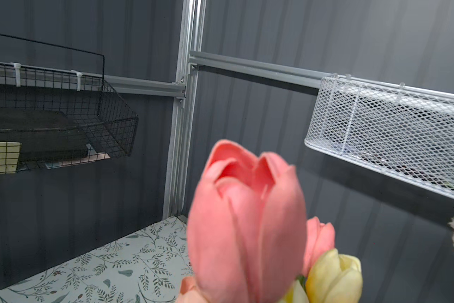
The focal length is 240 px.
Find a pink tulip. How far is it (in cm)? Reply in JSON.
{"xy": [242, 257], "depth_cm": 6.8}
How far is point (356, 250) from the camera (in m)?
0.471
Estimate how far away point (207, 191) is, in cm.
7.3
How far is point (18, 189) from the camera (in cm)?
45.3
